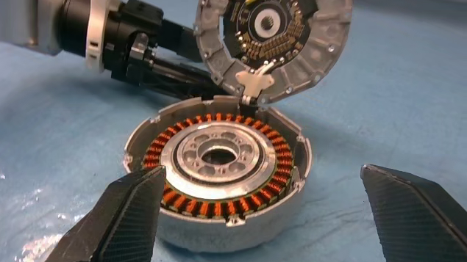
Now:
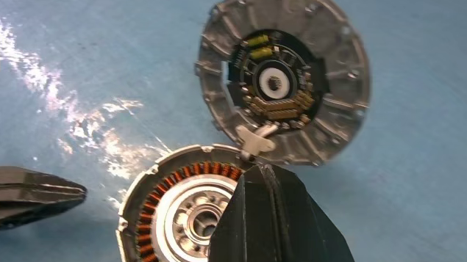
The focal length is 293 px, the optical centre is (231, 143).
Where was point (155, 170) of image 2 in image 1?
[157, 120]
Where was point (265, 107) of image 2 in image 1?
[261, 48]
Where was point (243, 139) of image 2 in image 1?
[242, 83]
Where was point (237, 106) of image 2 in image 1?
[234, 58]
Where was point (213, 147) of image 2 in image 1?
[213, 100]
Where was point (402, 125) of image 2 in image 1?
[370, 98]
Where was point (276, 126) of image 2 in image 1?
[273, 63]
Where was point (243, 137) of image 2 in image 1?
[242, 82]
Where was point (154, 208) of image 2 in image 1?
[162, 150]
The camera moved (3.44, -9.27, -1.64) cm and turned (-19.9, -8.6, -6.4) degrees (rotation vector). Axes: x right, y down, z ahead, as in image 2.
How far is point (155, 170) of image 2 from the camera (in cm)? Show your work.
Same point in image 1: (157, 120)
Lens distortion: small
With the camera's turn undone = (157, 120) rotated by (19.9, 8.6, 6.4) degrees = (207, 6)
Disparity in y = 6 - 170 = -164 px
Pixels from centre = 6 - 143 = -137 px
Depth = (focal length * move down - pixels from centre * move ahead) / disparity = (293 * (-9.27) - (-137) * (-1.64)) / (-164) = (-2716.11 - 224.68) / (-164) = -2940.79 / (-164) = 17.9 cm
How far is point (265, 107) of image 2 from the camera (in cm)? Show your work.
Same point in image 1: (261, 48)
Lens distortion: small
With the camera's turn undone = (261, 48) rotated by (19.9, 8.6, 6.4) degrees = (338, -83)
Disparity in y = -83 - 107 = -190 px
Pixels from centre = -83 - 143 = -226 px
Depth = (focal length * move down - pixels from centre * move ahead) / disparity = (293 * (-9.27) - (-226) * (-1.64)) / (-190) = (-2716.11 - 370.64) / (-190) = -3086.75 / (-190) = 16.2 cm
